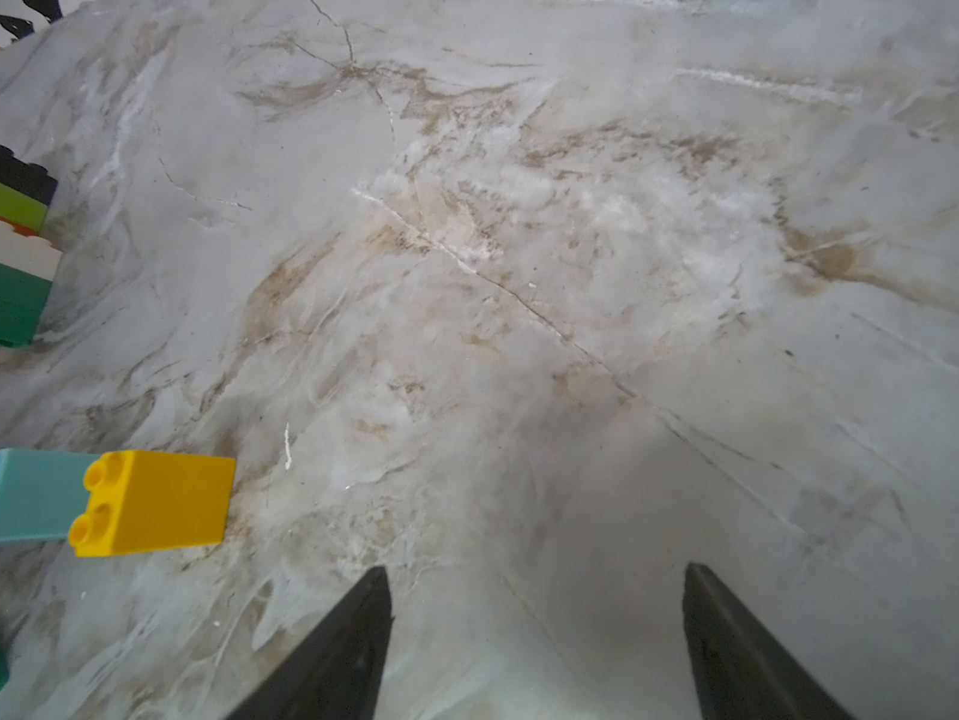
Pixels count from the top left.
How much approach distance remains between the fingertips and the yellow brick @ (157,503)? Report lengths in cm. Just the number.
4.1

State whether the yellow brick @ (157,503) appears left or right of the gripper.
left

